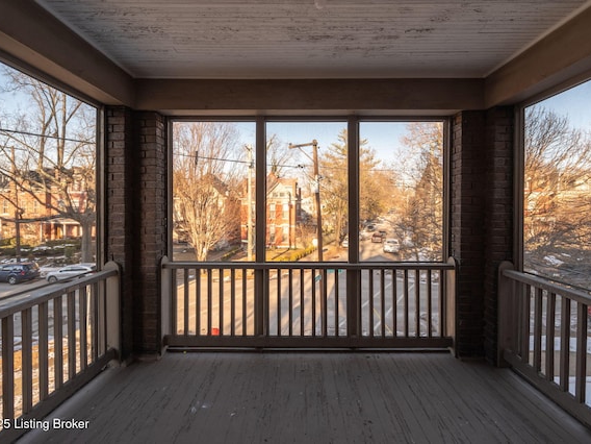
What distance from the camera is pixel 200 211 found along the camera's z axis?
10.9 ft

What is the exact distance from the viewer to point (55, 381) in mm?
2390

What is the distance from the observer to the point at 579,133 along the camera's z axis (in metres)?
2.31

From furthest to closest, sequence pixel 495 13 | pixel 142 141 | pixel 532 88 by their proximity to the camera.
pixel 142 141 > pixel 532 88 > pixel 495 13

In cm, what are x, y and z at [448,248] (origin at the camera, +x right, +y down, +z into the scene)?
(145, 25, 324)

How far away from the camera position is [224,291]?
333cm

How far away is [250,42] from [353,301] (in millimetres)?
2343

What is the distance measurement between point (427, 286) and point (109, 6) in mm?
3190

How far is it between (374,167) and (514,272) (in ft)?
4.84

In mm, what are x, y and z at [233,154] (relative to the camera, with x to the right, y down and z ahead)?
(-586, -638, 3320)

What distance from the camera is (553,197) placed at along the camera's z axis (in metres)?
2.52

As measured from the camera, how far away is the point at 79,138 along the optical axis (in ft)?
8.91

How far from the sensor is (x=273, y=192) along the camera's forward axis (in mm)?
3345

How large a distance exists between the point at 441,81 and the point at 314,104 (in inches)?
44.2

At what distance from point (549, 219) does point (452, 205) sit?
0.79 m

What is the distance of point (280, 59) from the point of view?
269 centimetres

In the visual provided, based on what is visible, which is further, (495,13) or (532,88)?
(532,88)

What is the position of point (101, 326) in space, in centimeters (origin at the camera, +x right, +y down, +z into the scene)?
(-161, 87, 292)

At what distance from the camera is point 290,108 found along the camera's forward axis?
120 inches

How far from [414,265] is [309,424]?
171 centimetres

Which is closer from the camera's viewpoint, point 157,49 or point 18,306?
point 18,306

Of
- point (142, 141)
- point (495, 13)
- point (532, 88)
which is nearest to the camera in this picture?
point (495, 13)
